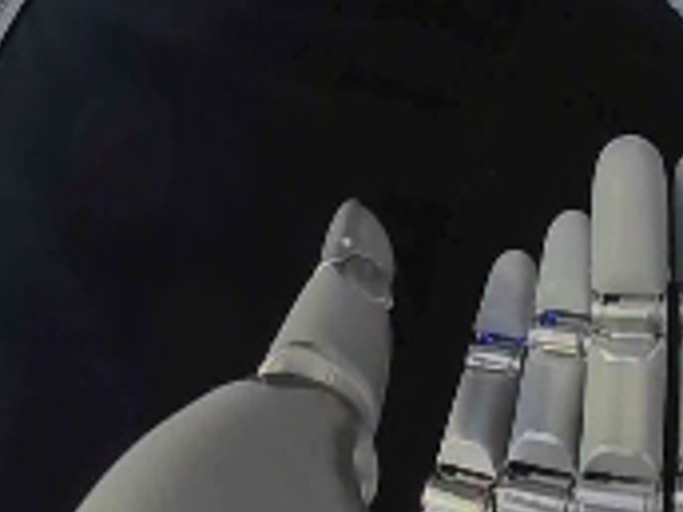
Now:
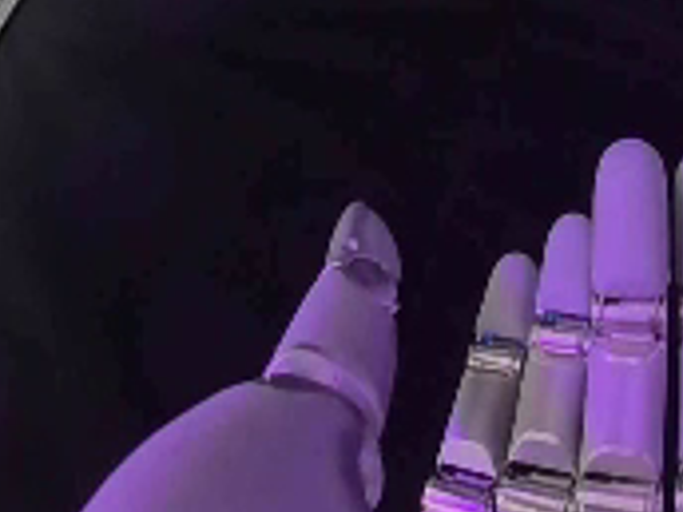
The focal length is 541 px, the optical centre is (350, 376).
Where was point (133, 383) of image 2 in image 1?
[152, 356]
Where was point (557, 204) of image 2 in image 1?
[559, 200]
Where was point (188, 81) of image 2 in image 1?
[209, 61]
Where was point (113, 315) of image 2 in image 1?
[133, 290]
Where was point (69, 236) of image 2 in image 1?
[90, 211]
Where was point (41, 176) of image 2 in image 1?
[62, 152]
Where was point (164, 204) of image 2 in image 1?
[185, 182]
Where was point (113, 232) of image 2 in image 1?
[133, 208]
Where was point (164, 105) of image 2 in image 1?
[185, 84]
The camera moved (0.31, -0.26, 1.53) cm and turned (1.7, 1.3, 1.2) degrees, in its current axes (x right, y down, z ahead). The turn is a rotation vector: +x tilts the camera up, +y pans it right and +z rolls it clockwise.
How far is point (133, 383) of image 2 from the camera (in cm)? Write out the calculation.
Match in image 1: (152, 356)
Lens distortion: too large to triangulate
Depth ≈ 65.3 cm
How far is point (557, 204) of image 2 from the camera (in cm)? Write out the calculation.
Match in image 1: (559, 200)
Lens distortion: too large to triangulate
Depth ≈ 57.5 cm
